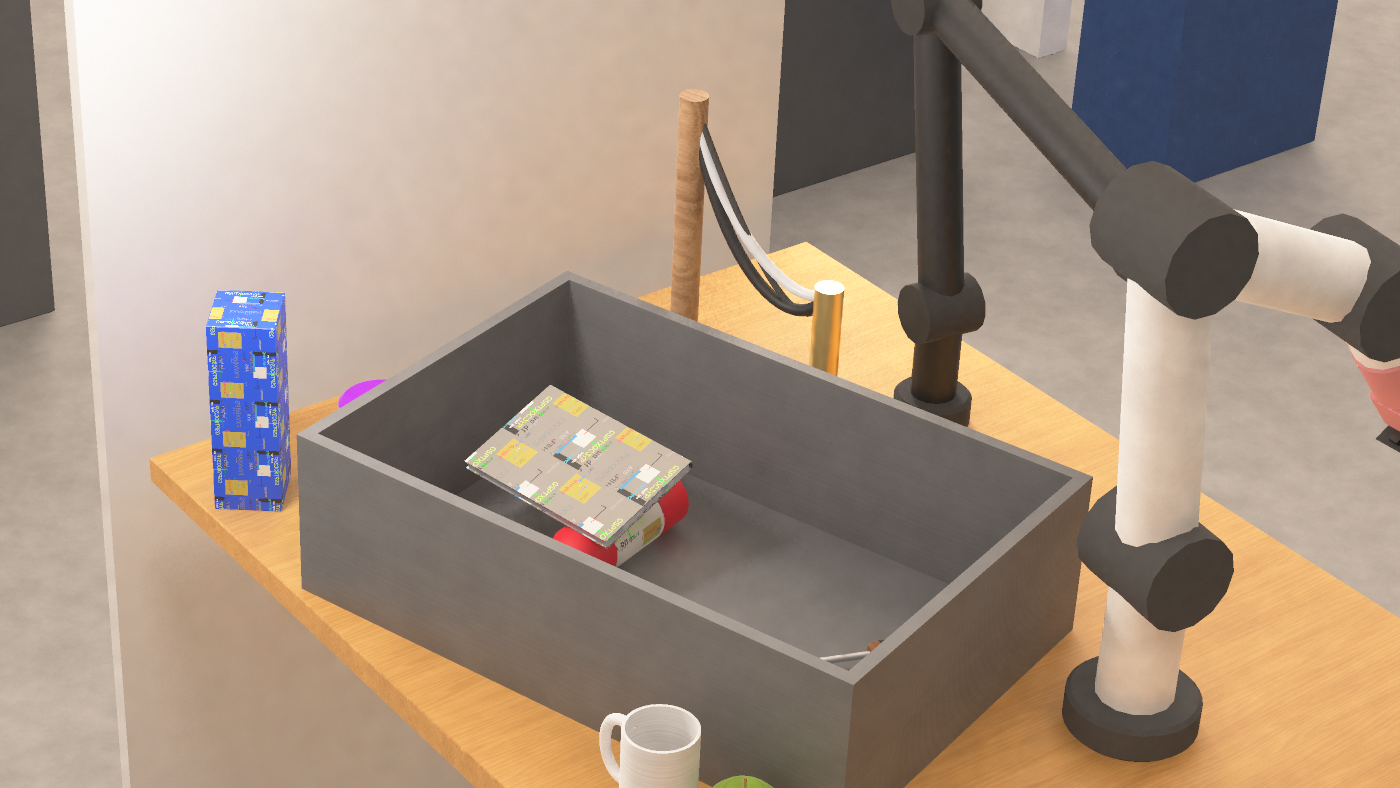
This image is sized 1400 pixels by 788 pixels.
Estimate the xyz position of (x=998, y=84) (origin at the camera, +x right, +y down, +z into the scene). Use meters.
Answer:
(0.279, -0.289, 2.733)

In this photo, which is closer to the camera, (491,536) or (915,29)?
(491,536)

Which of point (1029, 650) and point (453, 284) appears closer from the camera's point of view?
point (1029, 650)

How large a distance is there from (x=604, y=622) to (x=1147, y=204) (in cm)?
58.8

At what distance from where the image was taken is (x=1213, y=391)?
446.1 centimetres

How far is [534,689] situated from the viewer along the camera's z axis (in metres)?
2.594

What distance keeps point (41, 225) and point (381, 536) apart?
1.968 meters

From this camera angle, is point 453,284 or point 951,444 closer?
point 951,444

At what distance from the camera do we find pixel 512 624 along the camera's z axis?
2575mm

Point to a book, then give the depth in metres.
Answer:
(578,466), 2.766 metres

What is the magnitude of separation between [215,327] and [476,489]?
0.318m

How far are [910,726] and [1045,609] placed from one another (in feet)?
0.766

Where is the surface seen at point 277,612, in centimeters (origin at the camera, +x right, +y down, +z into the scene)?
(-46.5, 24.1, 322.0)

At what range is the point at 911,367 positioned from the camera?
3.130 metres

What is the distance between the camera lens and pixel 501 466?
9.109 ft

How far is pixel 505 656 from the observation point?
2.599 metres

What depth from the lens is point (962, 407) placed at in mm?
3000

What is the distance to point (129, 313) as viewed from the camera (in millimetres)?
2917
